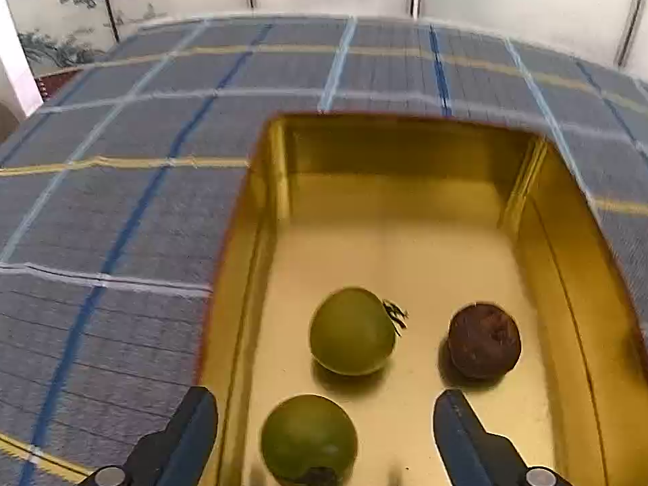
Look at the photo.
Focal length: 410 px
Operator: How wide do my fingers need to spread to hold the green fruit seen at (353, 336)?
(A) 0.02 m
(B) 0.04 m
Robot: (B)
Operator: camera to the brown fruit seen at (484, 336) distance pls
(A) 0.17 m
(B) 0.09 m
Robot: (A)
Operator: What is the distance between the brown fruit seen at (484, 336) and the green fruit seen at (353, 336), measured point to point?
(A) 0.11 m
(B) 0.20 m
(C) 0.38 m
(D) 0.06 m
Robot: (D)
